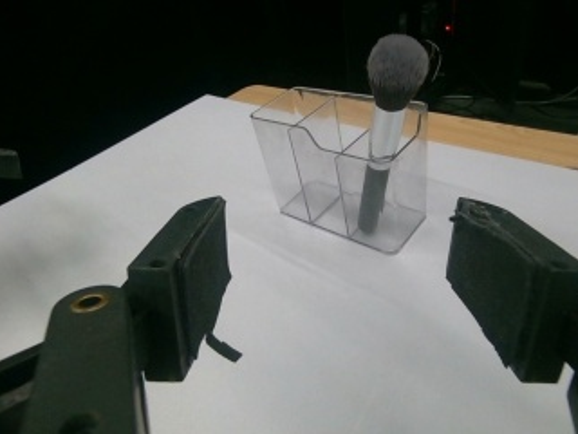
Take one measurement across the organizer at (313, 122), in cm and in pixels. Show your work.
True span ≈ 11.2 cm
Opposite edges: (330, 230), (347, 94)
Apparent span = √((347 − 330)² + (230 − 94)²) = 137 px
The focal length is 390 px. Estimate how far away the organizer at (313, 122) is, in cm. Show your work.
Distance from the camera = focal length × true span ÷ apparent span = 390 × 11.2 ÷ 137 = 31.9 cm
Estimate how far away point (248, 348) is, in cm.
26.8
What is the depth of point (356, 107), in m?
0.31
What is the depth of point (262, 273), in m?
0.32
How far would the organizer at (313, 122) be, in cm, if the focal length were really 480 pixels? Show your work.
Distance from the camera = focal length × true span ÷ apparent span = 480 × 11.2 ÷ 137 = 39.2 cm
